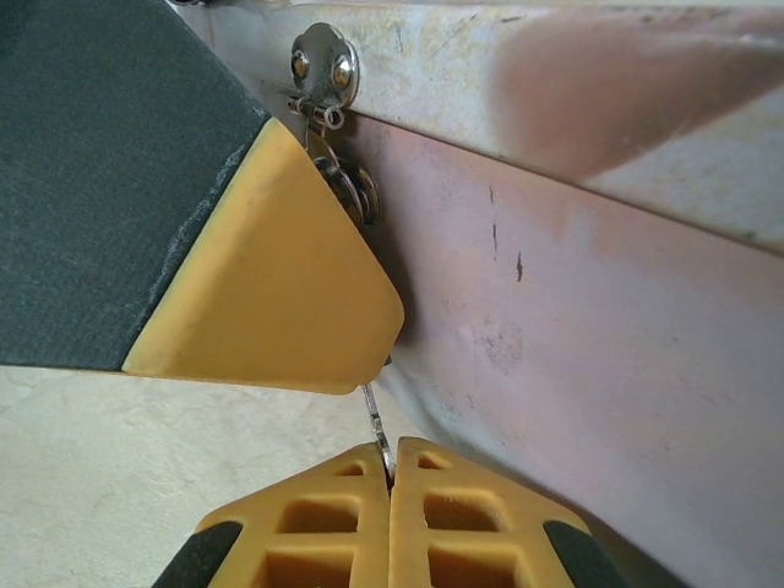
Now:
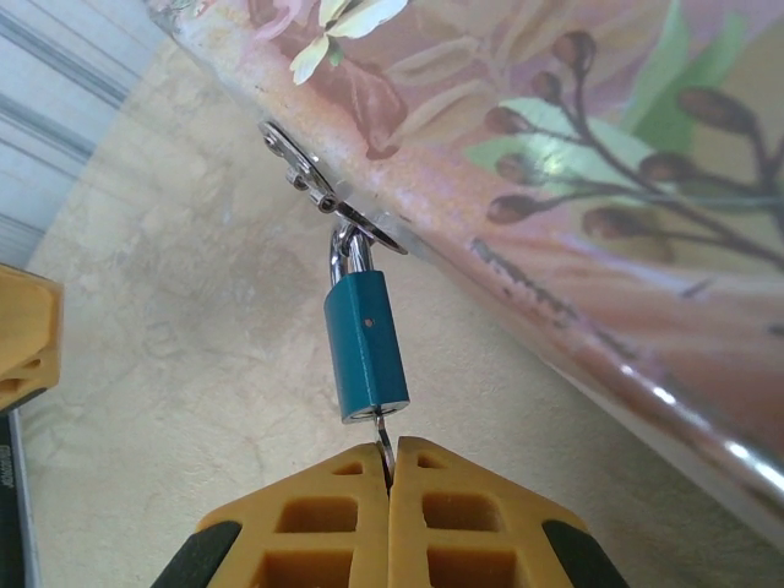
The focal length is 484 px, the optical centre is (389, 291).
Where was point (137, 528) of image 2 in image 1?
[81, 523]
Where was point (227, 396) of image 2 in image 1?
[211, 420]
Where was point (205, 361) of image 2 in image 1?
[193, 383]
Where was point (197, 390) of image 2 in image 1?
[179, 407]
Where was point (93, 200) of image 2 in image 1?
hidden
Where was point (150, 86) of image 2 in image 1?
hidden
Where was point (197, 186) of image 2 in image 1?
hidden
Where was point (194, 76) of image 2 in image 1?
hidden
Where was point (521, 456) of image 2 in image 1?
hidden
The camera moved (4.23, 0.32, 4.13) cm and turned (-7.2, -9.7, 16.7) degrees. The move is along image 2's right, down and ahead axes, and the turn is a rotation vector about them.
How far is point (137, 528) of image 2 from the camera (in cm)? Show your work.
Match in image 1: (81, 523)
Lens distortion: small
With the camera's turn undone = (81, 523) rotated by (7.2, 9.7, -16.7) degrees = (257, 496)
Parallax in x = 257 − 137 = 120 px
Pixels from centre = 257 − 389 = -132 px
Depth = (focal length × move right − pixels from centre × move ahead) / parallax = (484 × 4.23 − (-132) × 4.13) / 120 = (2047.32 − (-545.16)) / 120 = 2592.48 / 120 = 21.6 cm
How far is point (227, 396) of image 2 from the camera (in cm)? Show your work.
Match in image 1: (211, 420)
Lens distortion: small
With the camera's turn undone = (211, 420) rotated by (7.2, 9.7, -16.7) degrees = (334, 384)
Parallax in x = 334 − 227 = 107 px
Pixels from centre = 334 − 389 = -55 px
Depth = (focal length × move right − pixels from centre × move ahead) / parallax = (484 × 4.23 − (-55) × 4.13) / 107 = (2047.32 − (-227.15)) / 107 = 2274.47 / 107 = 21.3 cm
